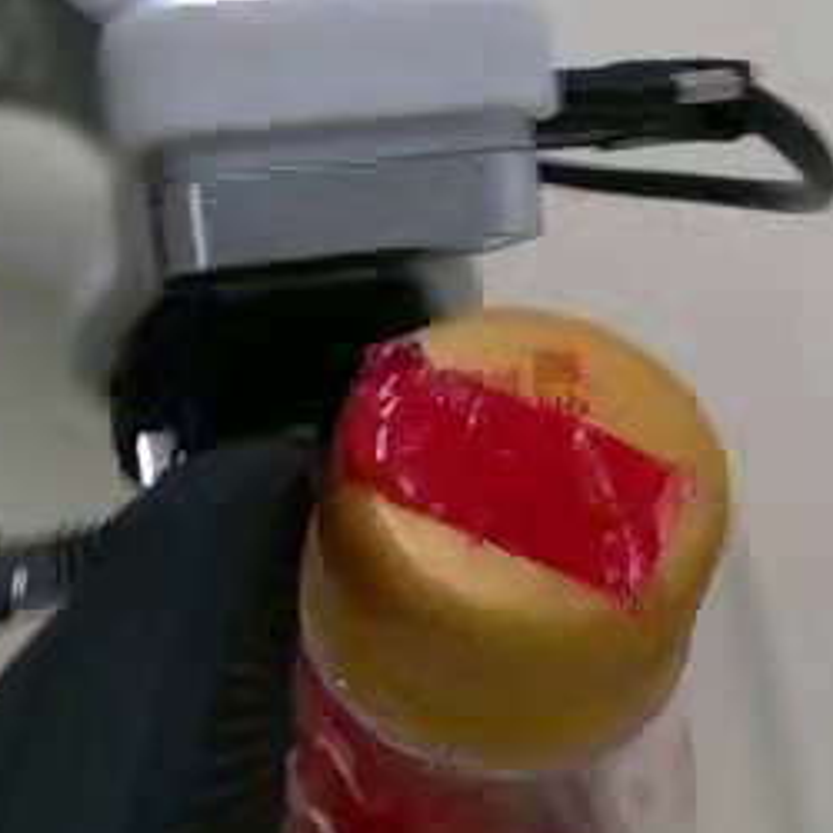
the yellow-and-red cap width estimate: 0.029 meters
